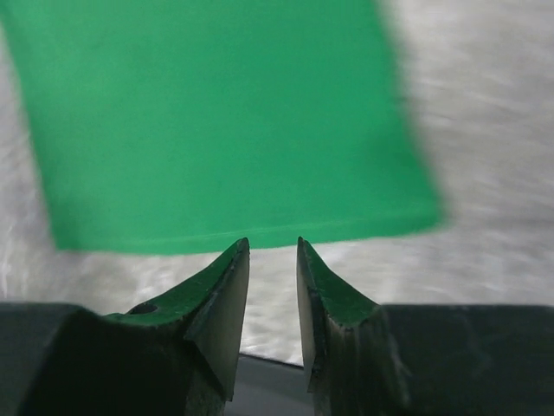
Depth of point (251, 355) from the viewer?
30.9 cm.

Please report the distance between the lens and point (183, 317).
6.7 cm.

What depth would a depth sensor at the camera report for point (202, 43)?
24.2 cm.

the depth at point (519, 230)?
18.9 cm.

